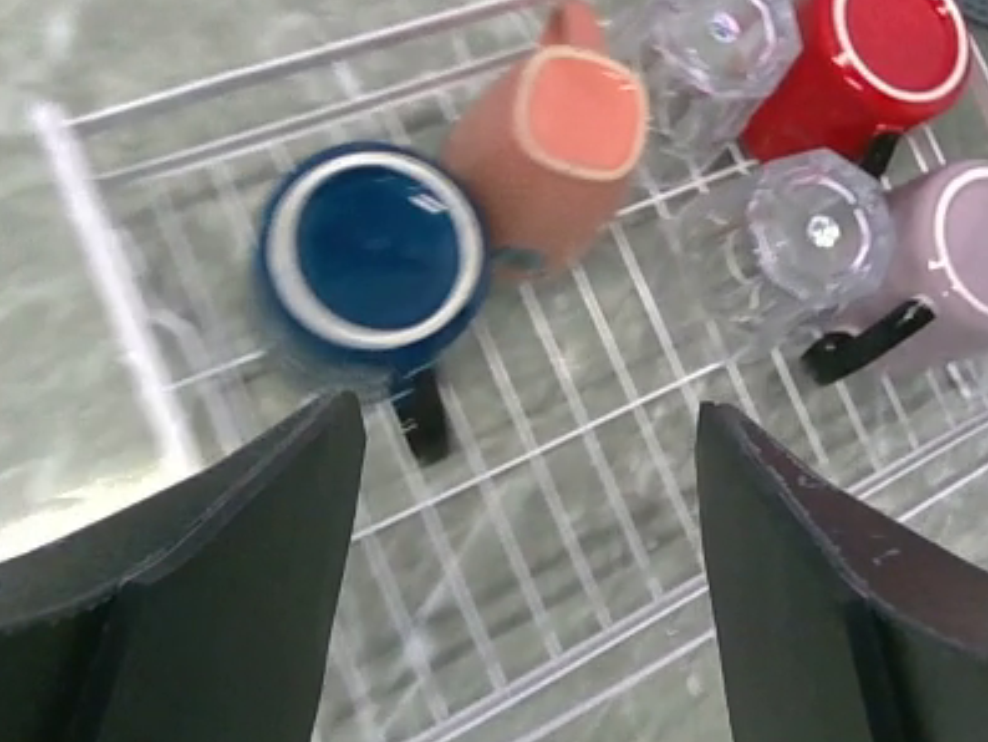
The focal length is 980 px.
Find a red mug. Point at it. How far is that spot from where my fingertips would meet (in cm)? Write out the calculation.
Where the fingertips would meet: at (527, 421), depth ~ 14.9 cm
Red mug: at (882, 63), depth ~ 42.2 cm
Ahead = object depth - fingertip depth = 42.2 - 14.9 = 27.3 cm
Right of the fingertips ~ 14.3 cm
Down from the fingertips ~ -12.3 cm
Total distance = sqrt(ahead**2 + right**2 + down**2) = sqrt(27.3**2 + 14.3**2 + (-12.3)**2) = 33.2 cm
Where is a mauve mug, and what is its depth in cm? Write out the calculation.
Pixel: (976, 280)
Opposite edges: (896, 188), (954, 360)
Size in pixels = sqrt((954 - 896)**2 + (360 - 188)**2) = 182 px
Physical size ~ 8.3 cm
Distance from the camera = focal length * physical size / size in pixels = 980 * 8.3 / 182 = 44.7 cm
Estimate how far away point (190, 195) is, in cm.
45.2
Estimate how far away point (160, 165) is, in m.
0.449
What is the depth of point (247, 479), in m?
0.105
